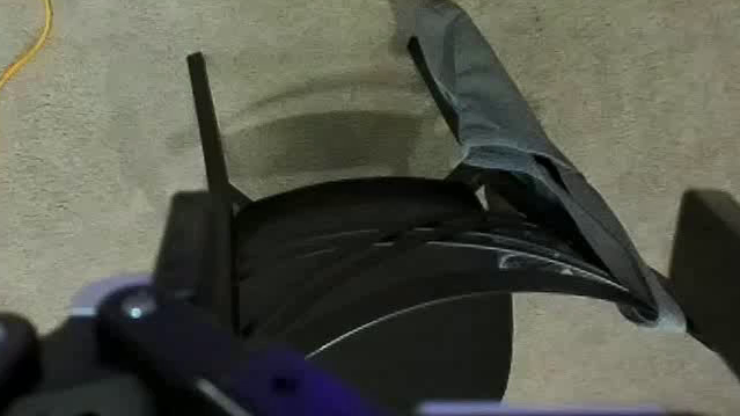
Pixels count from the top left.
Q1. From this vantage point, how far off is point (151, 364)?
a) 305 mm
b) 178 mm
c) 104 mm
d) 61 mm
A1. c

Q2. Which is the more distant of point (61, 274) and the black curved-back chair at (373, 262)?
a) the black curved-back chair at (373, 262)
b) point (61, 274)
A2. b

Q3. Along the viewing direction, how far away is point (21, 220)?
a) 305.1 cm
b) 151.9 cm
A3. b

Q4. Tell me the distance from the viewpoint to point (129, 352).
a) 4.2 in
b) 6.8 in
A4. a

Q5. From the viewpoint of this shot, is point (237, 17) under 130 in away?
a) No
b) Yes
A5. b

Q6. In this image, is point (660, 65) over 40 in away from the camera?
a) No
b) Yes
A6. b

